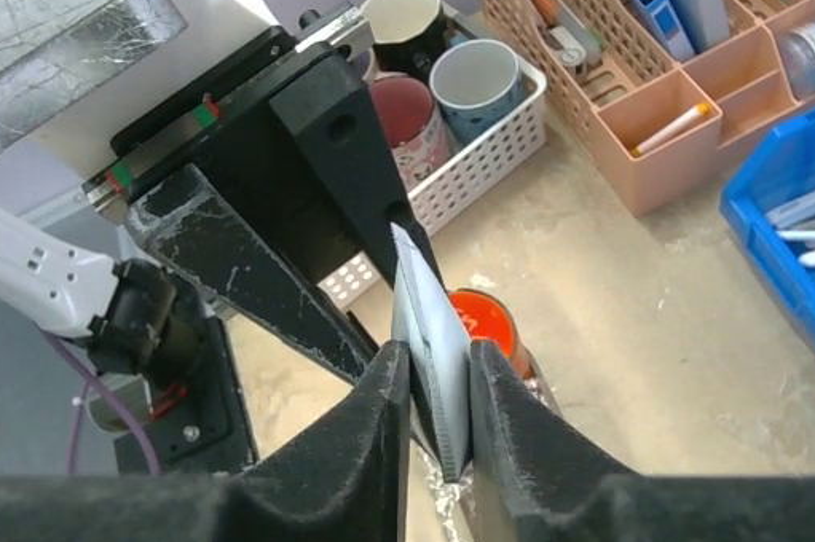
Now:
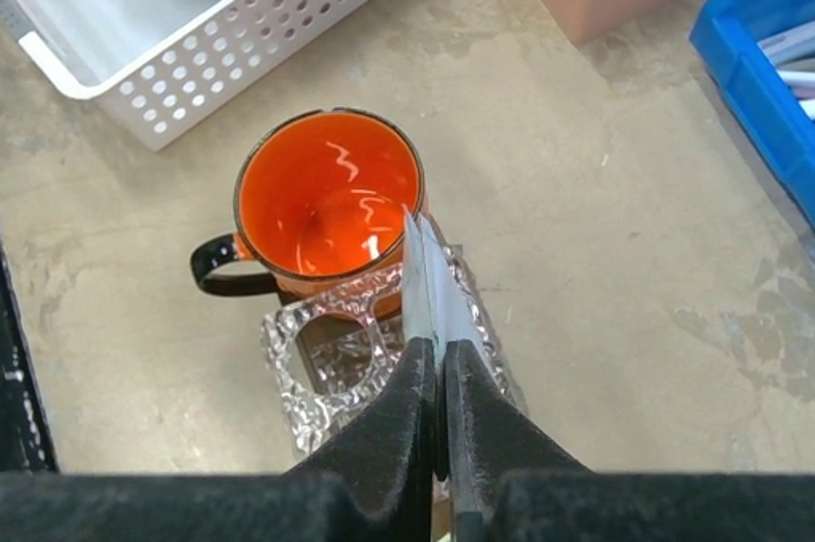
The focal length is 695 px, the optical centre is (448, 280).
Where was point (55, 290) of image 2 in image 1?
[274, 410]
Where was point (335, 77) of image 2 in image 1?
[461, 251]
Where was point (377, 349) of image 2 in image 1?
hidden
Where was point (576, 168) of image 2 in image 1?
[638, 311]
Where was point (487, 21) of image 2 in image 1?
[569, 203]
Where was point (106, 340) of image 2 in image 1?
hidden
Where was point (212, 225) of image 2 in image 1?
hidden
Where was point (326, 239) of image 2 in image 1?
hidden
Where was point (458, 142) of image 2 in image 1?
[550, 295]
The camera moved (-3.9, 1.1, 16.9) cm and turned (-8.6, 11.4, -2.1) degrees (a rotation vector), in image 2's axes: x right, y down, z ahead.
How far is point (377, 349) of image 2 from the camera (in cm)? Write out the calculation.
In image 1: hidden, so can't triangulate
Depth ~ 30.3 cm
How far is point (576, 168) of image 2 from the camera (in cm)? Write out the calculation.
In image 1: (638, 311)
Lens distortion: small
Corrected for the turn = (638, 311) rotated by (8.6, -11.4, 2.1) degrees = (496, 211)
Parallax in x = 496 - 576 = -80 px
Pixels from centre = 496 - 448 = 48 px
Depth = (focal length * move right - pixels from centre * move ahead) / parallax = (695 * (-3.9) - 48 * 16.9) / (-80) = (-2710.5 - 811.2) / (-80) = -3521.7 / (-80) = 44.0 cm
